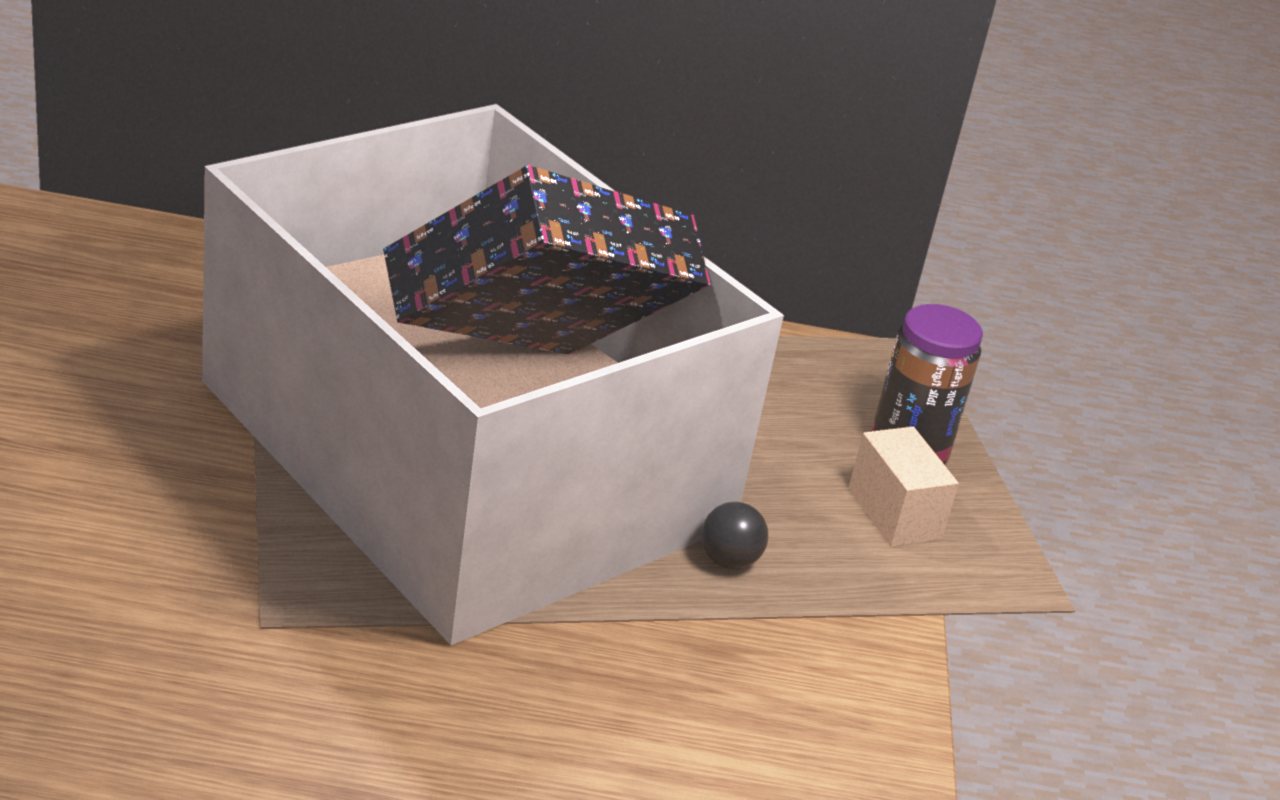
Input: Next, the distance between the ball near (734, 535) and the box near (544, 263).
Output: Going straight from the ball near (734, 535) to the box near (544, 263) covers 1.0 feet.
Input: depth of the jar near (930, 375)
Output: Along the camera's viewing axis, the jar near (930, 375) is 5.4 feet out.
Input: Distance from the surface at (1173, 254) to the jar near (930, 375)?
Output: Measured in 3D, the distance from the jar near (930, 375) to the surface at (1173, 254) is 7.1 feet.
